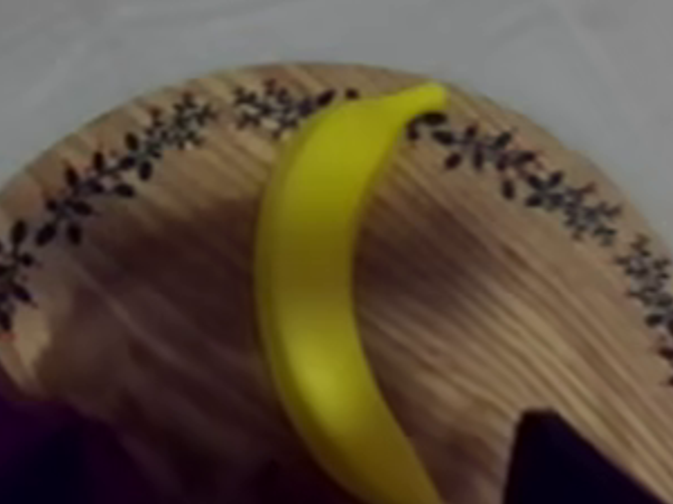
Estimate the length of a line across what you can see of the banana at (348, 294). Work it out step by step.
Actual size ~ 12.6 cm
Edge pixels: (347, 488), (351, 101)
Size in pixels = sqrt((351 - 347)**2 + (488 - 101)**2) = 387 px
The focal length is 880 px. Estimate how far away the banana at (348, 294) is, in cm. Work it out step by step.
Depth = focal length * actual size / size in pixels = 880 * 12.6 / 387 = 28.7 cm
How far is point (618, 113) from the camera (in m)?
0.333
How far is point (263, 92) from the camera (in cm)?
30.7
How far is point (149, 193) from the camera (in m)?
0.295
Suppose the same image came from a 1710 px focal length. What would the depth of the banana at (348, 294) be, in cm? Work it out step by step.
Depth = focal length * actual size / size in pixels = 1710 * 12.6 / 387 = 55.7 cm
